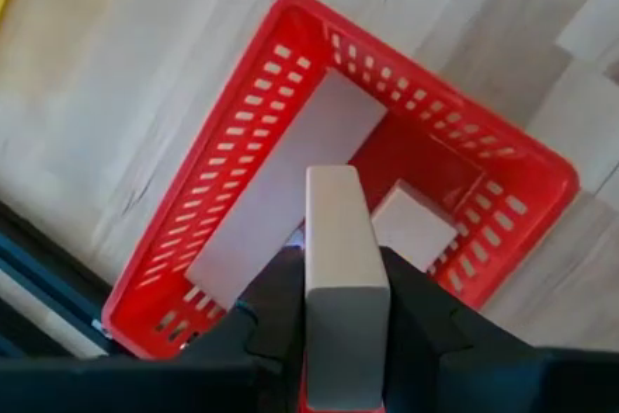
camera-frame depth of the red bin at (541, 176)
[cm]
15.0 cm
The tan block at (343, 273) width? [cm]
1.5 cm
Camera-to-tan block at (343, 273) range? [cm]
8.1 cm
